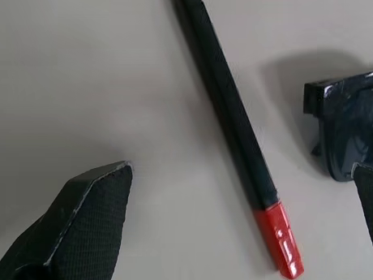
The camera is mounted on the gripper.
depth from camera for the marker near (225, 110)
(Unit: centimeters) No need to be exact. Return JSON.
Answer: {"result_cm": 13}
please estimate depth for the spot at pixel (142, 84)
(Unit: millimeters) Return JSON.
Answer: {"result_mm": 118}
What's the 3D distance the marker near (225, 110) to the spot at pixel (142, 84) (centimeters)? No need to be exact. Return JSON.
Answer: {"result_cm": 3}
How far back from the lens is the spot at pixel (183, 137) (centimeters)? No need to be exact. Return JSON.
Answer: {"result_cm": 12}
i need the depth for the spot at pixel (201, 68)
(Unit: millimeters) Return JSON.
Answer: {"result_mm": 127}
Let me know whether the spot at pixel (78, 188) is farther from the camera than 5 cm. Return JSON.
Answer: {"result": true}
